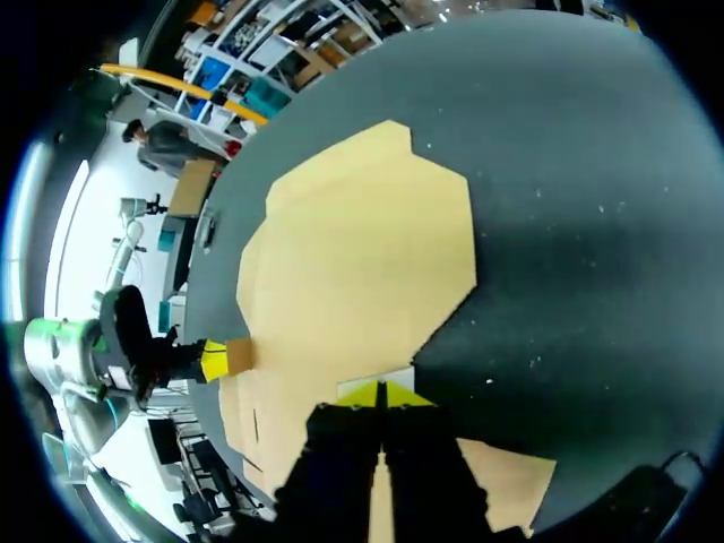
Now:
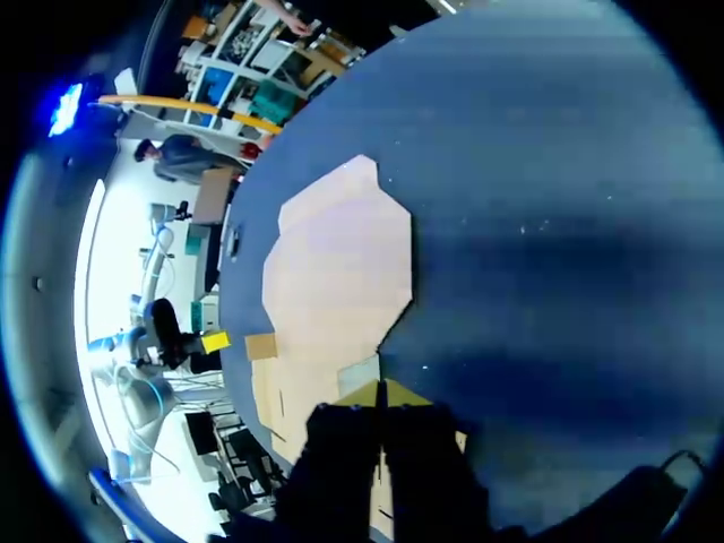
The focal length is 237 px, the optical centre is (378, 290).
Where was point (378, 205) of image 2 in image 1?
[414, 171]
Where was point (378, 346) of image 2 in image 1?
[414, 355]
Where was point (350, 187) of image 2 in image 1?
[372, 154]
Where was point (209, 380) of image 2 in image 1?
[174, 386]
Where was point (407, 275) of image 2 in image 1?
[469, 253]
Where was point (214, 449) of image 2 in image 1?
[177, 459]
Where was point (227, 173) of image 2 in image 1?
[209, 167]
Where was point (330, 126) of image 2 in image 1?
[344, 99]
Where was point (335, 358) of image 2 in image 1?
[340, 373]
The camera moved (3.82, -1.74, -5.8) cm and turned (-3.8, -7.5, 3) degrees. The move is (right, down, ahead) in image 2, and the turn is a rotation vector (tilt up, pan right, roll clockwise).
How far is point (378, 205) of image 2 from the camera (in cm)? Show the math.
Same point in image 1: (414, 171)
Lens distortion: too large to triangulate
Depth by eye ≈ 18.9 cm
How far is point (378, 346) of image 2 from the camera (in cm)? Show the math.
Same point in image 1: (414, 355)
Lens distortion: small
With the camera's turn undone = (414, 355) rotated by (3.8, 7.5, -3) degrees = (449, 337)
Shift in x = 449 - 378 = 71 px
Pixels from centre = 449 - 378 = 71 px
Depth = (focal length * move right - pixels from centre * move ahead) / shift = (237 * 3.82 - 71 * (-5.8)) / 71 = (905.34 - (-411.8)) / 71 = 1317.14 / 71 = 18.6 cm
